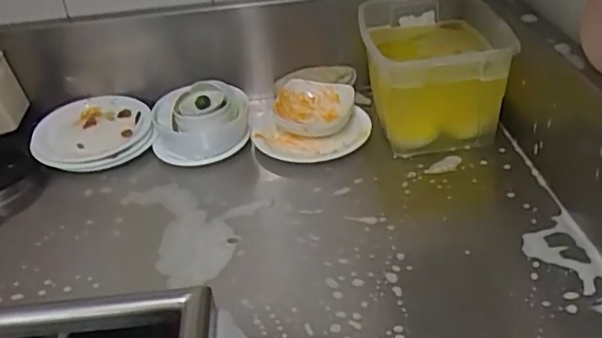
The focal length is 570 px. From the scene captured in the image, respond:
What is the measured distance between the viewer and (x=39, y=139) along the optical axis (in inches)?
46.68

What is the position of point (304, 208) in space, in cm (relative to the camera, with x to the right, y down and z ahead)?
(0.6, 6.7, 98.3)

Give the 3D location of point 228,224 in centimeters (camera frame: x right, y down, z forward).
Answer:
(-12.1, 9.3, 96.5)

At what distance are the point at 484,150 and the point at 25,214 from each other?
0.869 m

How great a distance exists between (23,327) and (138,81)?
0.743m

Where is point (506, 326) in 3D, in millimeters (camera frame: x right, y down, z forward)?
(255, 194, 711)

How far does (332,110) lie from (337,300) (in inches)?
20.60

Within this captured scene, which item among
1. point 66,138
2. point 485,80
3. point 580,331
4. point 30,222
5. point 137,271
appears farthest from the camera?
point 66,138

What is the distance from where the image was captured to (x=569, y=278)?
77.9 cm

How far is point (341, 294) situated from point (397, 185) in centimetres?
28.0

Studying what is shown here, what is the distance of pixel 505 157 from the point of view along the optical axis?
99.9 centimetres

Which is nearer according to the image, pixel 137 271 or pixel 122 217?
pixel 137 271

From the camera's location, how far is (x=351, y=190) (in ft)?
3.290

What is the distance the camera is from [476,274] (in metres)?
0.799

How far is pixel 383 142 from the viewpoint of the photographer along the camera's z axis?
1125mm

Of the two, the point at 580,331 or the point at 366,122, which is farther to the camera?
the point at 366,122

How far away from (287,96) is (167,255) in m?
0.467

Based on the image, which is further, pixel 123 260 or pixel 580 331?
pixel 123 260

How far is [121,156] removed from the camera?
1.138 m

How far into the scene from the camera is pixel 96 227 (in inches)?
38.93

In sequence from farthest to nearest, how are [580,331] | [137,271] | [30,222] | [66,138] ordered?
[66,138], [30,222], [137,271], [580,331]

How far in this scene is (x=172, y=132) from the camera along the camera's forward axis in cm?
112.0

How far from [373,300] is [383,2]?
65.6cm
